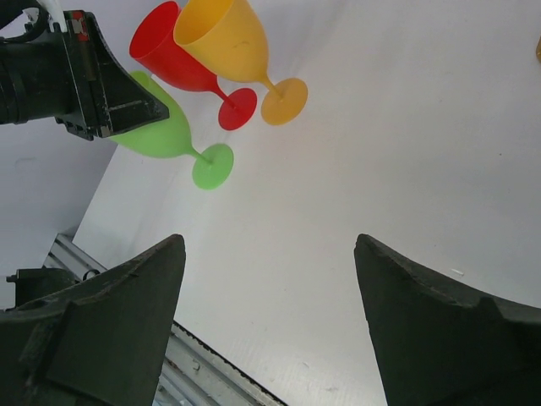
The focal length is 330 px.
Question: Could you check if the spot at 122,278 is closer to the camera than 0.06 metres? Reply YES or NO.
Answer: NO

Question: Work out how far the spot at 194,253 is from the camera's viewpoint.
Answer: 0.461 metres

